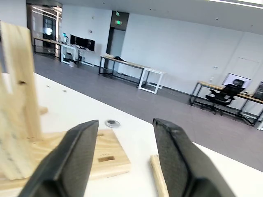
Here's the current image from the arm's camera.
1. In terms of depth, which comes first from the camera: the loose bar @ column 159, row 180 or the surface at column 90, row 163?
the surface at column 90, row 163
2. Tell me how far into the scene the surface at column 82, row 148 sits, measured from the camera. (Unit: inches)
3 in
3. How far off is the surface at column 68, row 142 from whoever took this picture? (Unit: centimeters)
7 cm
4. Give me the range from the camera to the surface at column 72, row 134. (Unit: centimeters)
7 cm
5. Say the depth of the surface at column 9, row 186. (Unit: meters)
0.18 m
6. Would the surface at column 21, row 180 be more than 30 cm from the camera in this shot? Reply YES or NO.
NO
